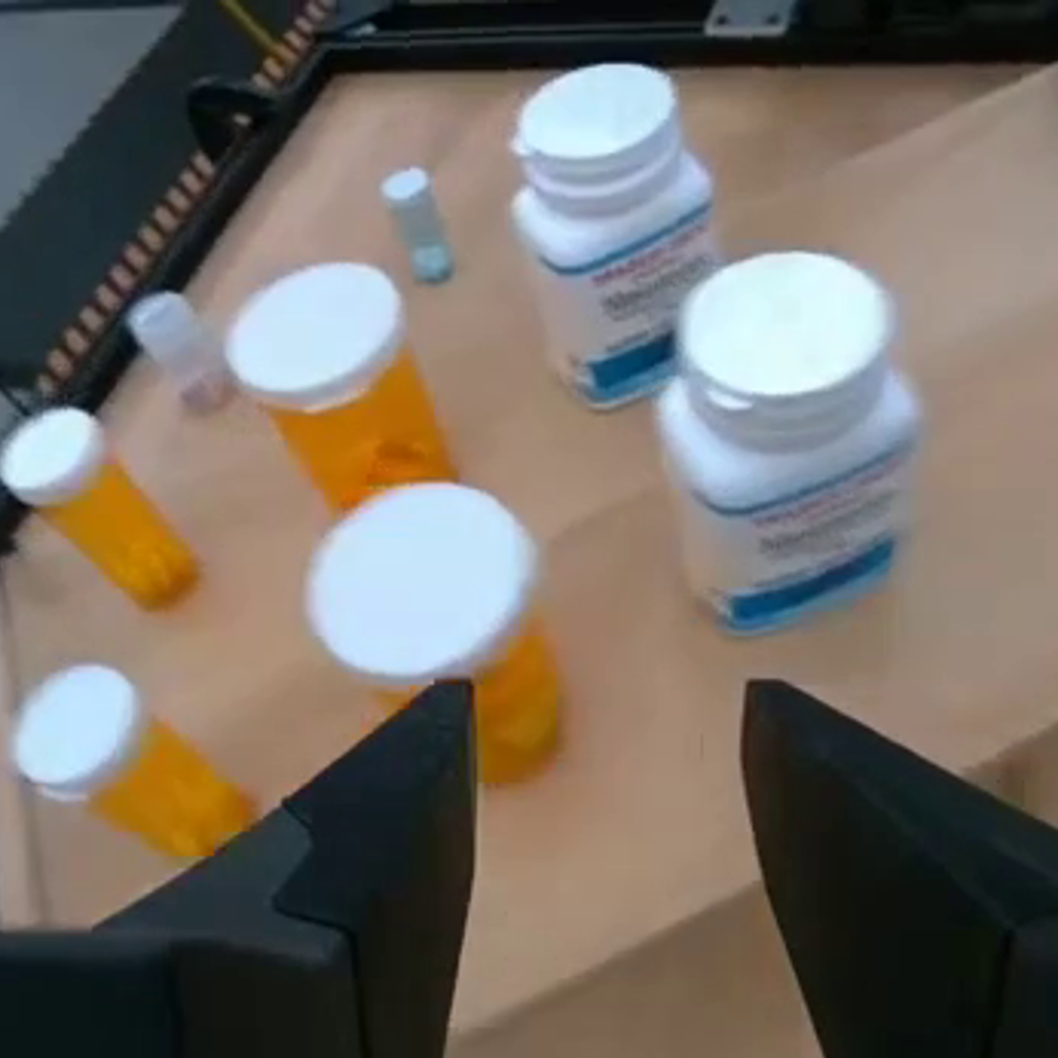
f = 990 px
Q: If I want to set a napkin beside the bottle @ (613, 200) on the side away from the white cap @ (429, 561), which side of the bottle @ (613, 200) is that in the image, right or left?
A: right
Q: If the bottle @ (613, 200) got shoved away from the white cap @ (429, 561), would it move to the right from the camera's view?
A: yes
